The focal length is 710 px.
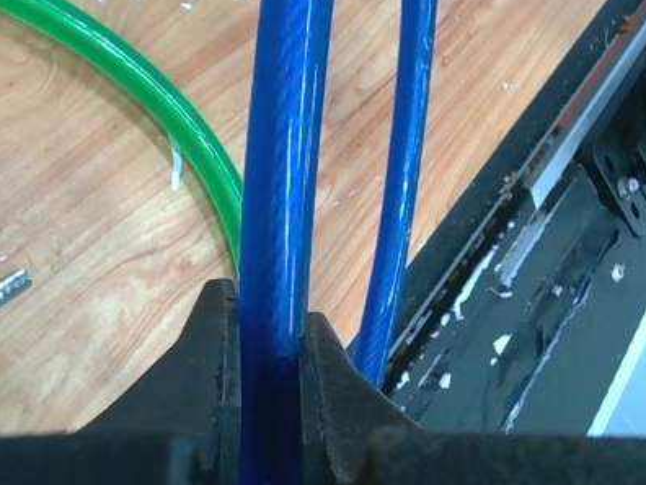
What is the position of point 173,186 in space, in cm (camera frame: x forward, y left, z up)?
(25.4, 5.5, 2.0)

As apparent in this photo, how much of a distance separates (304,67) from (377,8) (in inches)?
9.50

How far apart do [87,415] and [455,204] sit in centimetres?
20.3

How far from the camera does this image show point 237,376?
0.326ft

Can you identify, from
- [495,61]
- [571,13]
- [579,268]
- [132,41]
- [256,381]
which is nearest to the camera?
[256,381]

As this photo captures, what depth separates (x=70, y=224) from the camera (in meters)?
0.229

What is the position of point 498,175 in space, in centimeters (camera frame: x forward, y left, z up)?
(37.5, -9.1, 3.5)

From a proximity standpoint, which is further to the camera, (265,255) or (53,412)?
(53,412)

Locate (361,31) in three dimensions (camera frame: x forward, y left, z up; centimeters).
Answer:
(31.9, -1.7, 9.5)

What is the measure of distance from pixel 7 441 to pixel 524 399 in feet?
1.153

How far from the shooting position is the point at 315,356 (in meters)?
0.110

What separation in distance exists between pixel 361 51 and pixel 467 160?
8.0 centimetres

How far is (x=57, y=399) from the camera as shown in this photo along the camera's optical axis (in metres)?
0.221

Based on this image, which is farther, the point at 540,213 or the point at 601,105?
the point at 601,105

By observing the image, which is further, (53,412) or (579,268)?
(579,268)

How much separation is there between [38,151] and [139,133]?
0.121ft

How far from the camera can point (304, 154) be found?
10.7cm

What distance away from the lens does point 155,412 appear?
0.084 metres

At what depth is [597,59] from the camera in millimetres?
443

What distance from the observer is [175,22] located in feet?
0.855

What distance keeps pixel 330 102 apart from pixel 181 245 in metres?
0.096

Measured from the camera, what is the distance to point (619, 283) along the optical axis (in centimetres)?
42.3

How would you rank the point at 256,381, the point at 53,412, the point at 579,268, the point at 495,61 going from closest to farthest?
the point at 256,381 → the point at 53,412 → the point at 495,61 → the point at 579,268
